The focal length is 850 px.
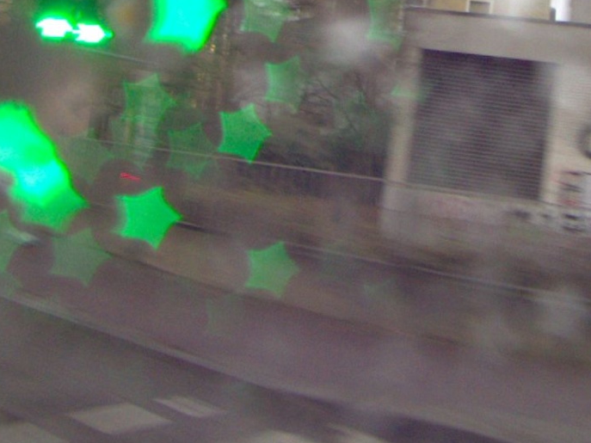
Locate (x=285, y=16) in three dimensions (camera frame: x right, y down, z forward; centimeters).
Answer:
(-16, -342, 1463)

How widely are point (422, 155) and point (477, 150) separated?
435 centimetres

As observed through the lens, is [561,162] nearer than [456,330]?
No

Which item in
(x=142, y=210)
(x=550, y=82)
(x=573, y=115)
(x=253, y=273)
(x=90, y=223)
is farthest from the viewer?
(x=550, y=82)

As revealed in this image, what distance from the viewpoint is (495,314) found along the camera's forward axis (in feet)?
25.4

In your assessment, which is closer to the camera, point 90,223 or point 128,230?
point 128,230

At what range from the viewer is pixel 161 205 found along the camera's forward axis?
420 inches

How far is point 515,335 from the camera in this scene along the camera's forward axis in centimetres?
760

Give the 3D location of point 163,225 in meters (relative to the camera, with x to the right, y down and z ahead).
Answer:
(-1.53, 0.04, 10.13)

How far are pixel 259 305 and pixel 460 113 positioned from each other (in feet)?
50.2

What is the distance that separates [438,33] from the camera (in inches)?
724

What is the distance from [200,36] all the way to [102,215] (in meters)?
3.14

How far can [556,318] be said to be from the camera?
7.45m

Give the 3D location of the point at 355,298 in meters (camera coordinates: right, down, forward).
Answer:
(0.62, 0.74, 8.55)

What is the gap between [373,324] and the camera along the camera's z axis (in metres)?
8.31

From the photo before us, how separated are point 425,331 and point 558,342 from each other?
1.27m

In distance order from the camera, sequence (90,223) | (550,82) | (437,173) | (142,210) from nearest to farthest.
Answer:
(142,210) < (90,223) < (550,82) < (437,173)

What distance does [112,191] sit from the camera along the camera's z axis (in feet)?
37.3

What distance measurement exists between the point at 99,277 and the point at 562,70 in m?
11.9

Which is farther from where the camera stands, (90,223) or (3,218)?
(3,218)

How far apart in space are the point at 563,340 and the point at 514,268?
95cm

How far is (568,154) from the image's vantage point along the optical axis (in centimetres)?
1771

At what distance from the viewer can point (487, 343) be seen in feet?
25.5
